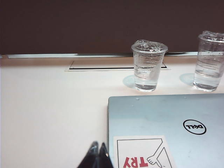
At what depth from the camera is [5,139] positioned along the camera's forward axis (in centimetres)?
30.3

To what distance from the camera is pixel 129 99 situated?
382mm

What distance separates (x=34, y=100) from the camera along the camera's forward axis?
421 millimetres

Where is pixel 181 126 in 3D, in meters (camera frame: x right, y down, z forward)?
(0.126, 0.080, 0.303)

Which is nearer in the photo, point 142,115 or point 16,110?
point 142,115

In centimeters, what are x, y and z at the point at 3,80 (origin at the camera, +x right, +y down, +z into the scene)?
(-36.3, -1.1, 52.2)

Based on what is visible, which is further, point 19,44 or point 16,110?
point 19,44

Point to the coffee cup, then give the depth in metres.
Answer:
(148, 66), 0.414 metres

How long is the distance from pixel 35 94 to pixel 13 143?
17.6 centimetres

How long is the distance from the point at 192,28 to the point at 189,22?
3.3 cm

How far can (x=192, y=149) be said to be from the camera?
10.18 inches

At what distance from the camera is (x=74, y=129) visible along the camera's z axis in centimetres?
32.5

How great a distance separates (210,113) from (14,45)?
0.758 meters

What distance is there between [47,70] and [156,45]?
0.402 meters

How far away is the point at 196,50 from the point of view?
0.719 m

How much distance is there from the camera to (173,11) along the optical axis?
24.89 inches

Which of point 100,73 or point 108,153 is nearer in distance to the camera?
point 108,153

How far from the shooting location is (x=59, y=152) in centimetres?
27.6
